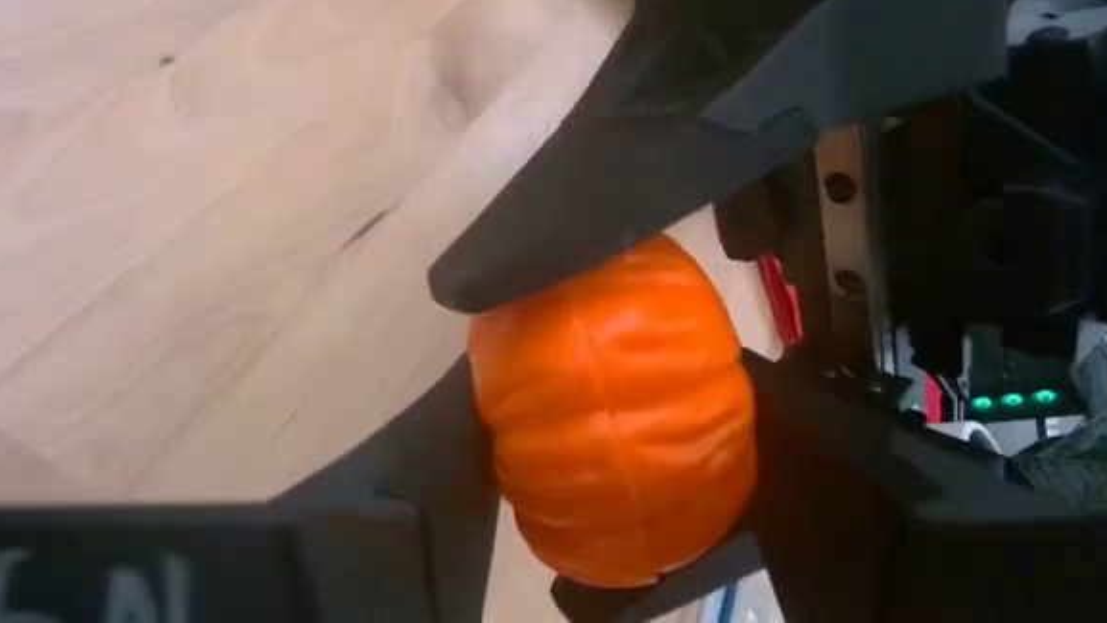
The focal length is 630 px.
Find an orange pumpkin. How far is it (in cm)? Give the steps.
Pixel: (612, 390)
Edges: (562, 283), (686, 561)
Size in pixels = sqrt((686 - 562)**2 + (561 - 283)**2) = 304 px
Actual size ~ 4.1 cm
Depth = focal length * actual size / size in pixels = 630 * 4.1 / 304 = 8.5 cm
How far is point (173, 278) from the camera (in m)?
0.197
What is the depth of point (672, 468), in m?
0.079
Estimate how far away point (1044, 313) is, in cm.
11.9
